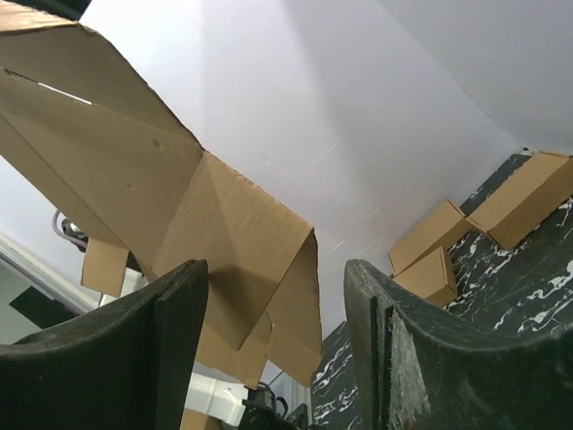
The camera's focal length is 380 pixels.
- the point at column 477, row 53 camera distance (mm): 697
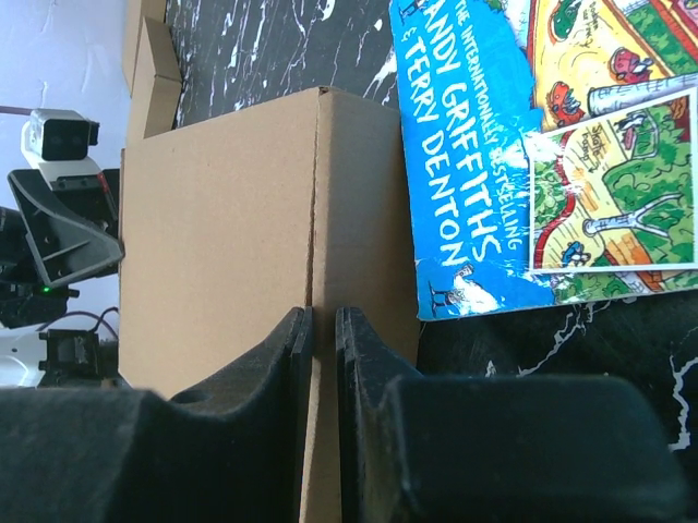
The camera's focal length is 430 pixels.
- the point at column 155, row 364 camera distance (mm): 282
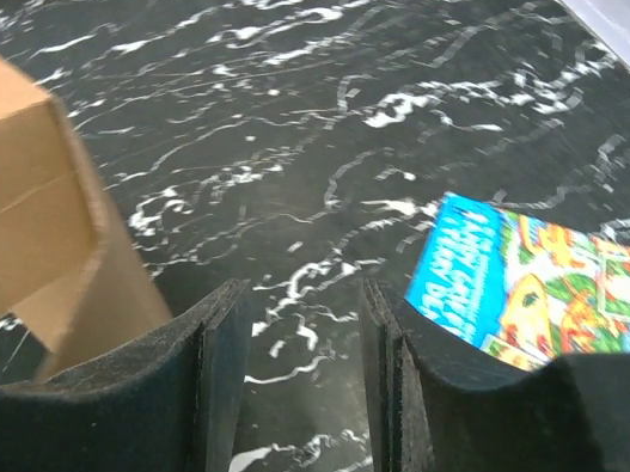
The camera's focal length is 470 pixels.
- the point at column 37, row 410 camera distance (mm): 46
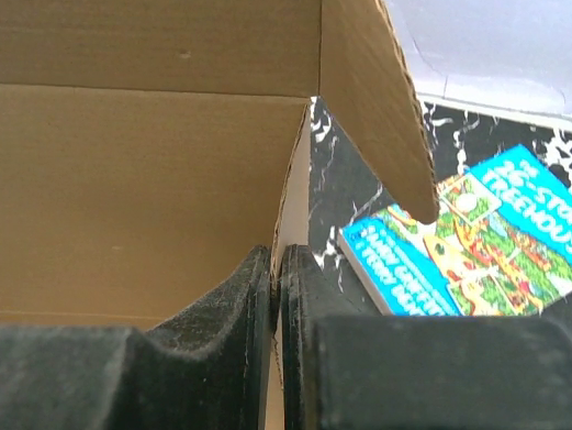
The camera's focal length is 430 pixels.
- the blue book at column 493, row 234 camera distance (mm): 347
